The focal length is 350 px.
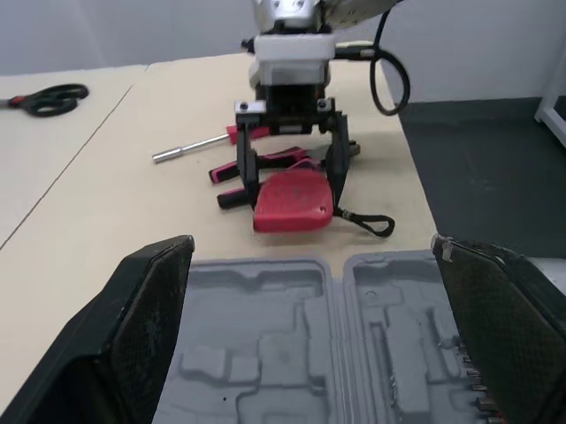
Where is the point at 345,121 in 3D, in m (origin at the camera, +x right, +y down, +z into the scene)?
(0.046, -0.071, 0.268)

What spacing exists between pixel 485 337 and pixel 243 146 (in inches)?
8.92

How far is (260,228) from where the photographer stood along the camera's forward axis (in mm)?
248

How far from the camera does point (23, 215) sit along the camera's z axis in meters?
0.347

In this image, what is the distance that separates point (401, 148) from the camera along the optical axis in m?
0.364

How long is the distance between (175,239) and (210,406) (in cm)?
14.2

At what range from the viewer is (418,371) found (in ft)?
0.612

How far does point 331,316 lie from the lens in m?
0.214

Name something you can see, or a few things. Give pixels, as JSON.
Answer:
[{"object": "red handle", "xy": [258, 133]}, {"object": "red-and-black pliers", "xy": [234, 169]}]

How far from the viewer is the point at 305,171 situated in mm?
284

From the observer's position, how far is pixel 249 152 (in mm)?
276

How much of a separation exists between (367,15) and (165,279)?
27.4 cm

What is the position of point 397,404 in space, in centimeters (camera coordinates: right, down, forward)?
(5.8, 9.9, 17.7)

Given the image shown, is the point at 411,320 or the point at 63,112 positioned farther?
the point at 63,112

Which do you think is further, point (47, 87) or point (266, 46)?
point (47, 87)

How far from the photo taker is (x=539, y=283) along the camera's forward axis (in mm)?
67

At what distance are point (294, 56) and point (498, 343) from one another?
7.08 inches

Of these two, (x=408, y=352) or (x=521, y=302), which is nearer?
(x=521, y=302)
